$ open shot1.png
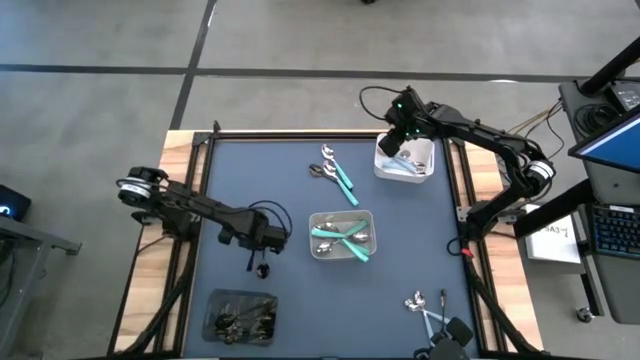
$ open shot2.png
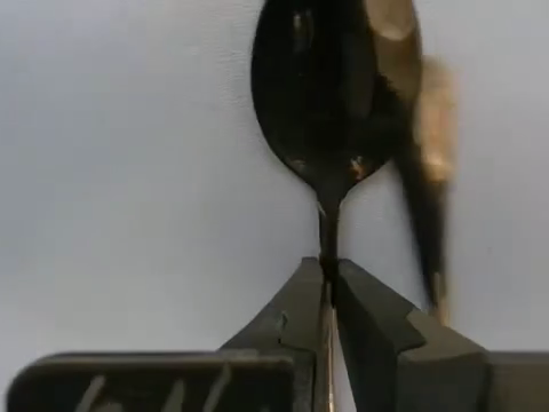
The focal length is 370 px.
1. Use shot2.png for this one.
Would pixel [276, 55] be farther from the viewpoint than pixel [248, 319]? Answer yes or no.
no
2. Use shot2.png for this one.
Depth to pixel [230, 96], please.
86 mm
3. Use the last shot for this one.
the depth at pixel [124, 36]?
88 mm
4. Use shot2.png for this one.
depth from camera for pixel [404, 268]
89 mm
